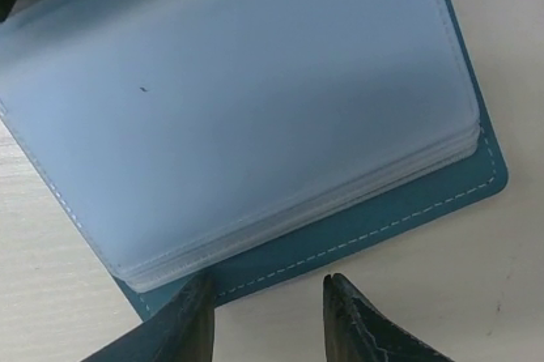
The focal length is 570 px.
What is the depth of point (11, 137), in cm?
13.5
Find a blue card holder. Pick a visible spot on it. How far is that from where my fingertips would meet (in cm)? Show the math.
Where the fingertips would meet: at (267, 284), depth ≈ 15.0 cm
Blue card holder: at (228, 80), depth ≈ 12.2 cm
Forward = object depth - fingertip depth = 12.2 - 15.0 = -2.8 cm
Right of the fingertips ≈ -0.8 cm
Down from the fingertips ≈ -4.7 cm
Total distance = √(forward² + right² + down²) = √((-2.8)² + (-0.8)² + (-4.7)²) = 5.5 cm
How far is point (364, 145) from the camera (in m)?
0.128
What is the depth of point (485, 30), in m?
0.135
